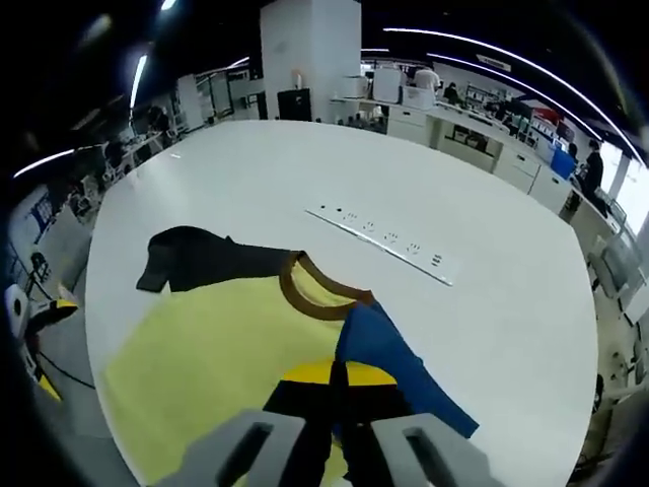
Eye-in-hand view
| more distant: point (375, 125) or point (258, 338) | point (375, 125) |
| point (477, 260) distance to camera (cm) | 31.7 |
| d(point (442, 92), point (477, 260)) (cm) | 520.9 |
